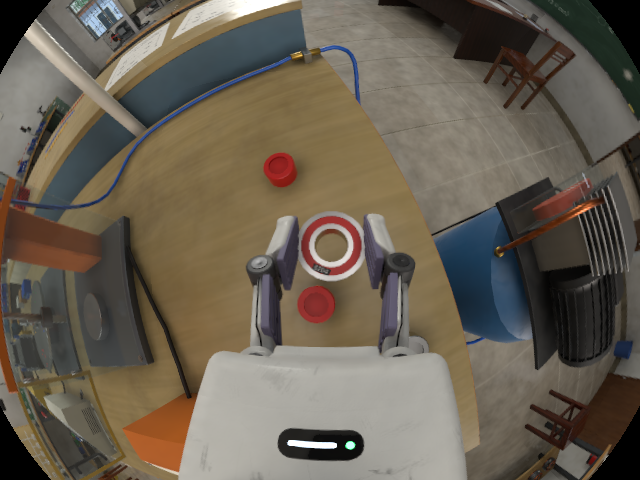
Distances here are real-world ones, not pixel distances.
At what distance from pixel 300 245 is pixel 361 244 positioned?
0.040 metres

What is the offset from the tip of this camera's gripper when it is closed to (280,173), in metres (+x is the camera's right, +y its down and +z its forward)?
(-0.055, -0.082, 0.115)

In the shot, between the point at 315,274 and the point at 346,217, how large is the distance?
43mm

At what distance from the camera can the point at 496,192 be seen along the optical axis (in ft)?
3.358

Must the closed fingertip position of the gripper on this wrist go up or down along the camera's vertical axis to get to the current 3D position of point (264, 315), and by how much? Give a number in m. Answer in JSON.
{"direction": "down", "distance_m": 0.028}

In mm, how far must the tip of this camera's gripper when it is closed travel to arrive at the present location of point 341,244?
119

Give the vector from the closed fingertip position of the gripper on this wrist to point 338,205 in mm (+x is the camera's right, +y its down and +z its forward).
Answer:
(16, -44, 127)

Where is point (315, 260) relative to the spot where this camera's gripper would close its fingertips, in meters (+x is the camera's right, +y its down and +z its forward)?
(-0.010, 0.012, 0.006)

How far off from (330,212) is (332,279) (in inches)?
1.77

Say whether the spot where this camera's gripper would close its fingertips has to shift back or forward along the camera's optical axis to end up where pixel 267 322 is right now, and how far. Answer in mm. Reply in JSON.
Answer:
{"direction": "back", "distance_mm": 59}

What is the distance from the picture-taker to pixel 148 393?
228mm

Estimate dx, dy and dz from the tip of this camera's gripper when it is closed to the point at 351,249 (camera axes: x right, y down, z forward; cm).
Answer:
(1.4, 0.5, 0.4)

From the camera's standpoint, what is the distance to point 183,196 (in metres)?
0.288

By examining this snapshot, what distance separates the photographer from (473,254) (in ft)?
1.203

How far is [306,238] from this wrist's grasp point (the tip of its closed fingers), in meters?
0.019

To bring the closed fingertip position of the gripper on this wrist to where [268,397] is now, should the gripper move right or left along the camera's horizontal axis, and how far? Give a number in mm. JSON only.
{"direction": "left", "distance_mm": 20}

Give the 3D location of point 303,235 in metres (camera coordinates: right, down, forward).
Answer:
(-0.011, -0.003, 0.146)

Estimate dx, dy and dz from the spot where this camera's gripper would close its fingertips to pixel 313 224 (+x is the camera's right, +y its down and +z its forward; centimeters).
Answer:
(-1.1, -1.2, 1.1)

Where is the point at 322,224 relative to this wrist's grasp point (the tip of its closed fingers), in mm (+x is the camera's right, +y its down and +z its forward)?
(-5, -12, 10)

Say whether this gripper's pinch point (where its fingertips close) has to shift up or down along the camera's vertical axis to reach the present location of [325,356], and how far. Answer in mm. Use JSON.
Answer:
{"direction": "down", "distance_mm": 32}
